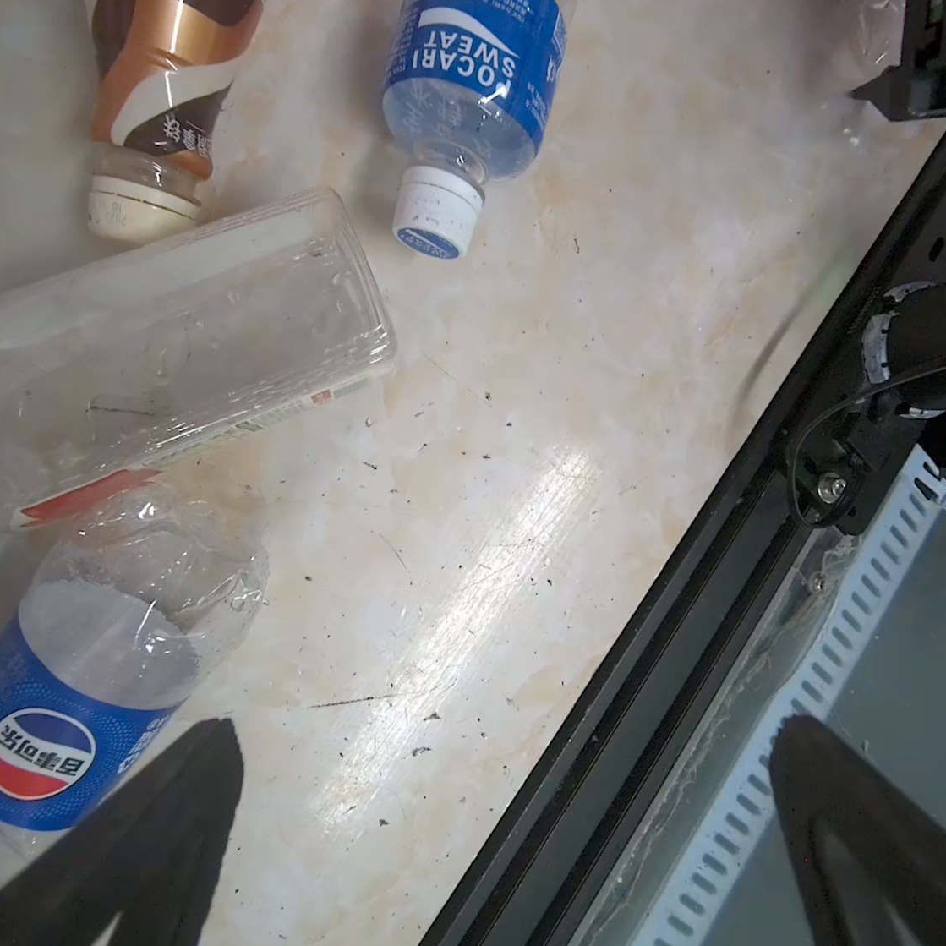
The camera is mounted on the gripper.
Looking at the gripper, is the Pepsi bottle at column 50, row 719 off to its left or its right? Left
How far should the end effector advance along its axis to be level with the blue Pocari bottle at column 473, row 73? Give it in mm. 160 mm
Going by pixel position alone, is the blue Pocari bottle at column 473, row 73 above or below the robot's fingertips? Above
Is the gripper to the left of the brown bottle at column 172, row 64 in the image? Nope
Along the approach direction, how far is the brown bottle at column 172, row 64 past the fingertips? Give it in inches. 6.1 in
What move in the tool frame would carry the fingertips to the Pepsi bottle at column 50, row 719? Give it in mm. 127 mm to the left / 53 mm down / 49 mm forward
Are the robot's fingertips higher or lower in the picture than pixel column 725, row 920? Higher
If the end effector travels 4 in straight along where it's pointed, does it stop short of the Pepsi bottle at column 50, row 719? Nope
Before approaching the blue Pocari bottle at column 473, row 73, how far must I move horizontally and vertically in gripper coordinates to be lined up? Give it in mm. 7 mm to the left / 103 mm up
